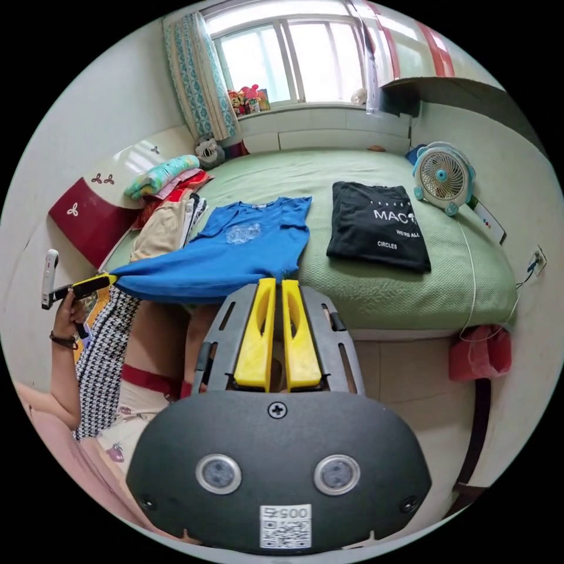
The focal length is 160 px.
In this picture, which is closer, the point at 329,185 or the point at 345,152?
the point at 329,185

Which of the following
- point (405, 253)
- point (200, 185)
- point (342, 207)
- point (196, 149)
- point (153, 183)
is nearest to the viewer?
point (405, 253)

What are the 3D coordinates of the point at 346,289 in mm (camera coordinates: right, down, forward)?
(151, 7, 385)

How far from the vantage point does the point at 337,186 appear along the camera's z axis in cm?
52.9

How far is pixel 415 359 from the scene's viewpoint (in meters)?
0.631

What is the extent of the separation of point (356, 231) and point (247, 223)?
37.8 cm

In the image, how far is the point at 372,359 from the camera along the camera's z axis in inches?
27.12

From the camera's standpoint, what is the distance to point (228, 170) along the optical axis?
1.165 m

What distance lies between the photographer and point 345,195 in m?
0.475

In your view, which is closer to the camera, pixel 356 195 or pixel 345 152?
pixel 356 195

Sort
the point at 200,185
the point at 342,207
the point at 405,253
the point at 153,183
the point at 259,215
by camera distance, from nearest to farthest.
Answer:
1. the point at 405,253
2. the point at 342,207
3. the point at 259,215
4. the point at 153,183
5. the point at 200,185

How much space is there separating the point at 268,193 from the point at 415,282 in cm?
69.9

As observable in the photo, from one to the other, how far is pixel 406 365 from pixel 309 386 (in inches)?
35.20

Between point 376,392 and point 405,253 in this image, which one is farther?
point 376,392

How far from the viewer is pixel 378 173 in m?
0.751

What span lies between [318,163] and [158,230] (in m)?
1.073

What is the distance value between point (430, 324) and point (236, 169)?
1.555m

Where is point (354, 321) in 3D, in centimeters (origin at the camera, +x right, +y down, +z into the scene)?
(18.0, 9.1, 39.7)

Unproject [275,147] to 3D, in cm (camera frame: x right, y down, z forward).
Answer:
(-9.4, -143.6, 135.4)

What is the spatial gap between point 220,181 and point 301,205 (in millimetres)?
844

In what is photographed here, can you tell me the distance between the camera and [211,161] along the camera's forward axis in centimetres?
127.9

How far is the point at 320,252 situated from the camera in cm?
44.5

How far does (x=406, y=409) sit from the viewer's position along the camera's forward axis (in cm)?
51.1
